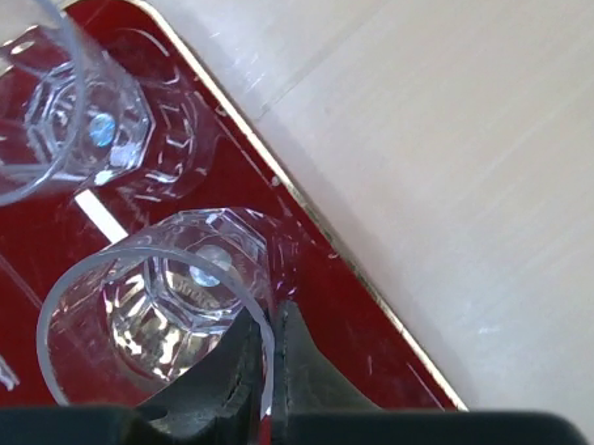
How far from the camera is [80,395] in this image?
21.3 cm

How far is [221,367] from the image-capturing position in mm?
94

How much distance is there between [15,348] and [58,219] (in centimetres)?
6.1

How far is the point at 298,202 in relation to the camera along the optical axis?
20.1cm

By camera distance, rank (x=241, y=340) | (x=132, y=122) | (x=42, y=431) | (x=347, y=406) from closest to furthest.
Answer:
(x=42, y=431) < (x=347, y=406) < (x=241, y=340) < (x=132, y=122)

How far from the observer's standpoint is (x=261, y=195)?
0.203m

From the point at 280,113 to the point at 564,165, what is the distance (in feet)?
0.358

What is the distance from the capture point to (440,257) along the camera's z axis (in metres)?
0.202

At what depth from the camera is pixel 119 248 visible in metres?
0.207

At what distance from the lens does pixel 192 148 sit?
206mm

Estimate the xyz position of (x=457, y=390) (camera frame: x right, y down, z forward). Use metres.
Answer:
(0.064, 0.067, 0.203)

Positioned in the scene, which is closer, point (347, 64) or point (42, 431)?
point (42, 431)

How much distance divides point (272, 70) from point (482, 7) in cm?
8.1

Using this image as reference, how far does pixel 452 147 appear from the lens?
199 millimetres

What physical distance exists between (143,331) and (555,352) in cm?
16.4

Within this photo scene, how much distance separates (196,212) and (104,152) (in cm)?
4.1

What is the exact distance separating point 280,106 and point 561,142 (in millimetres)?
107

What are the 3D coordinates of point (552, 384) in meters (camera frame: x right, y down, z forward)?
(0.101, 0.064, 0.200)

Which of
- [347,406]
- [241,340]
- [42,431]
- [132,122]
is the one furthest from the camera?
[132,122]

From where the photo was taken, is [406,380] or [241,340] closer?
[241,340]

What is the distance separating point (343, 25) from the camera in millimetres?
200

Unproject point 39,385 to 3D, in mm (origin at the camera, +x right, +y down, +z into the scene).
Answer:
(-112, 71, 219)
